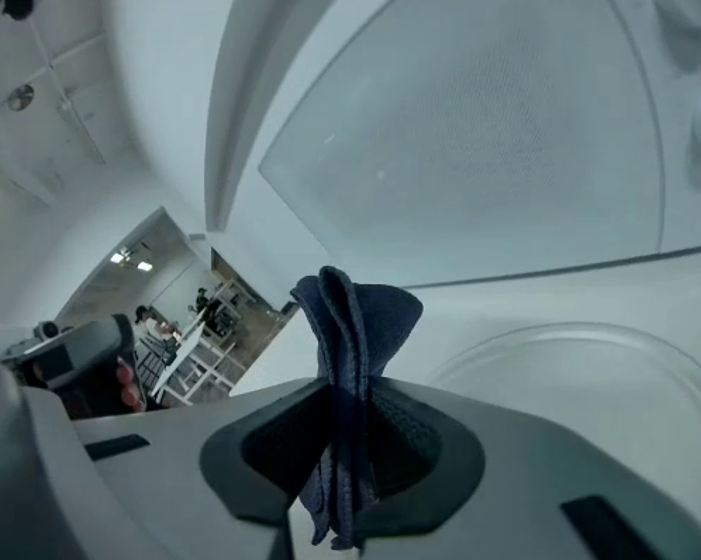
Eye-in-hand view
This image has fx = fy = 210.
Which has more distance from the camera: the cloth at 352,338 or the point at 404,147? point at 404,147
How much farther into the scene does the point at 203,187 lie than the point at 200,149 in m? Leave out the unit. 0.366
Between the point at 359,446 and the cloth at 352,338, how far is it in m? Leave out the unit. 0.052
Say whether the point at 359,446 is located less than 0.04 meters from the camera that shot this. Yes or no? no
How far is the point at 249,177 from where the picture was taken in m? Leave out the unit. 1.116
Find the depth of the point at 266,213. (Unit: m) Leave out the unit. 1.318
